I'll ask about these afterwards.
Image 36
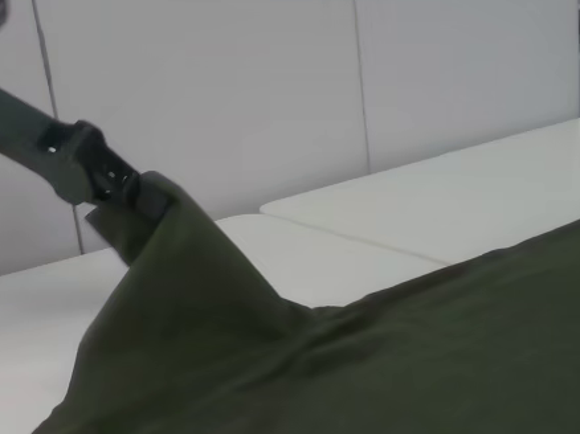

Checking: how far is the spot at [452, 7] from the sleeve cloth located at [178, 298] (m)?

0.680

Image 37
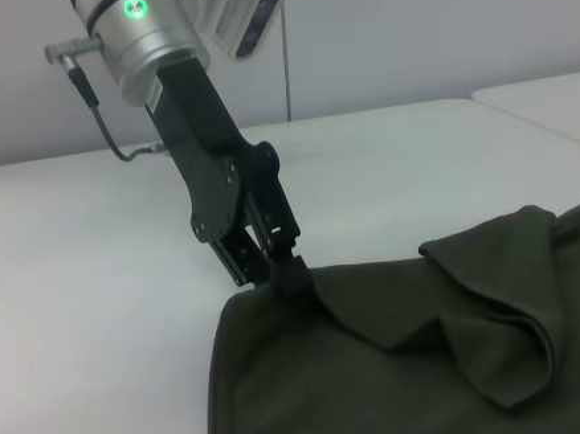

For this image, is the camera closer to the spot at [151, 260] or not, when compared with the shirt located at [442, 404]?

No

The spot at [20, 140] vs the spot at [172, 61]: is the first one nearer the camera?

No

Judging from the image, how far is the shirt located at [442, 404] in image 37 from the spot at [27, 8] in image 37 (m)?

0.550

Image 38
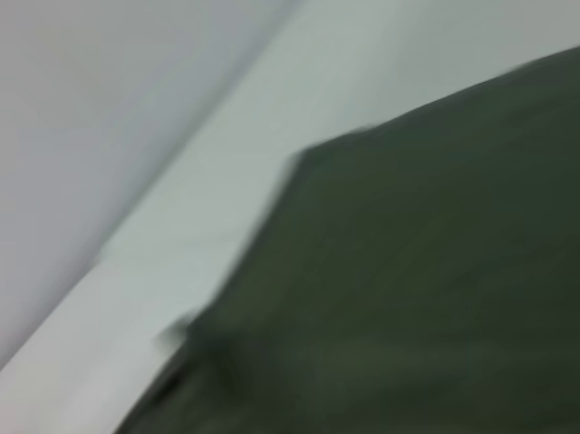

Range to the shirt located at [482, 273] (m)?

0.435

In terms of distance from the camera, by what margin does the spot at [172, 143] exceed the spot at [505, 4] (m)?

0.343

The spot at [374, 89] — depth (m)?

0.750

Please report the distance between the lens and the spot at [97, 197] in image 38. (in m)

0.958

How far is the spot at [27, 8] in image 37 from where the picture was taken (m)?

0.731

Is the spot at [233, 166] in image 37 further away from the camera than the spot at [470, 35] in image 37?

No

